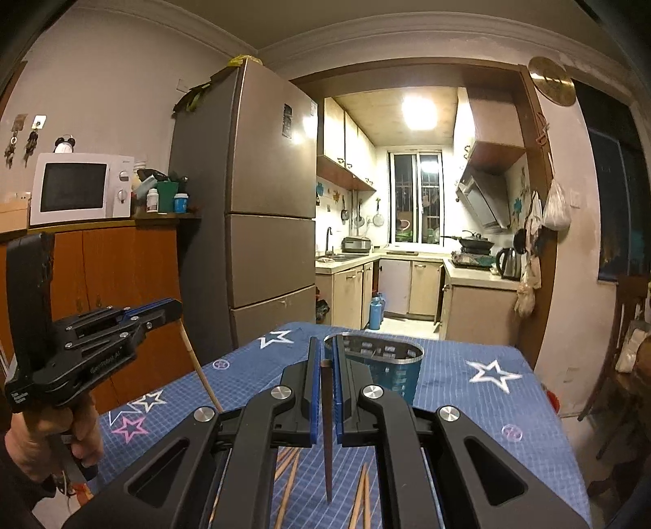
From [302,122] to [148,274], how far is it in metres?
0.99

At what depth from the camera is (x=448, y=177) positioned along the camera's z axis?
2.93 meters

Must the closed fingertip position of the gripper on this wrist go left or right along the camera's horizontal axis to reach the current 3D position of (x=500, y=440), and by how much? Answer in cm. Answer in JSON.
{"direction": "right", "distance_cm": 27.9}

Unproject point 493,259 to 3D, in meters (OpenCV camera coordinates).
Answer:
(1.371, -0.151, 1.695)

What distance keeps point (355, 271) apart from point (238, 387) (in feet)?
5.88

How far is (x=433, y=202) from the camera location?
316.3 centimetres

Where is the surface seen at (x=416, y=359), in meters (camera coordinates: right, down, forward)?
(0.126, 0.111, 0.314)

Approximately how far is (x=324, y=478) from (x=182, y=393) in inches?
12.94

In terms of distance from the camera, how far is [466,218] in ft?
9.40

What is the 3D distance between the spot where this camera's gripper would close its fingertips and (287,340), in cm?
61.5

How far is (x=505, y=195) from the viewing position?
163.1 centimetres

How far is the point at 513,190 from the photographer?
1474 mm

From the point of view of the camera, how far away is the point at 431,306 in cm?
280.1

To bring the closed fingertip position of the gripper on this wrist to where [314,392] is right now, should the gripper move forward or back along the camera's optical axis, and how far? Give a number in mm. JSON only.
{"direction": "back", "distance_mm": 48}

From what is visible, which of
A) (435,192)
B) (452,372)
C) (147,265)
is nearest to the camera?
(452,372)

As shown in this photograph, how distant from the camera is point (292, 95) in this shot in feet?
3.20

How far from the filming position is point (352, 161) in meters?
2.36

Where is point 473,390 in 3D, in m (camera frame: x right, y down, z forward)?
(0.310, 0.234, 0.414)

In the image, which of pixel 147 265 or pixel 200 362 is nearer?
pixel 147 265

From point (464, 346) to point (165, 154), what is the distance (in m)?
1.60

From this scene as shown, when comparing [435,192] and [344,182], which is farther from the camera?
[435,192]

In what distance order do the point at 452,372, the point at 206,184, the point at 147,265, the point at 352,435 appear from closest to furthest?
the point at 352,435 → the point at 452,372 → the point at 147,265 → the point at 206,184

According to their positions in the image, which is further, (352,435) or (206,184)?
(206,184)

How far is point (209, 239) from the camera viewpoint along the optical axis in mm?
908

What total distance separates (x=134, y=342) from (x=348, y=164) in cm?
245.1

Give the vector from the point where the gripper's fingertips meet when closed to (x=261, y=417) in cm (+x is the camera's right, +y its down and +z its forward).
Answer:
(-2.0, 0.6, -6.4)

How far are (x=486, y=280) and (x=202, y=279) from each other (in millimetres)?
1529
